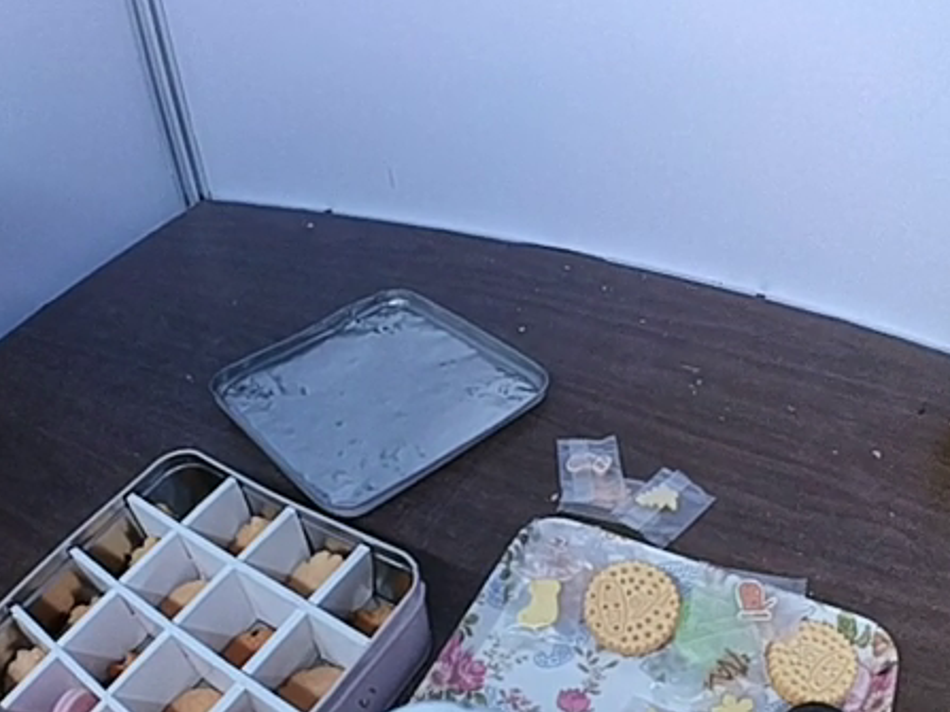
[request] Suppose the picture is rotated 270 degrees clockwise. Is the golden cookie located at 632,606 then in the bottom or top half?
[reply] Top
[request] In image pixel coordinates, with x growing rightward, does the pink cookie located at 73,704 have a larger x value than the golden cookie located at 632,606?
[reply] No
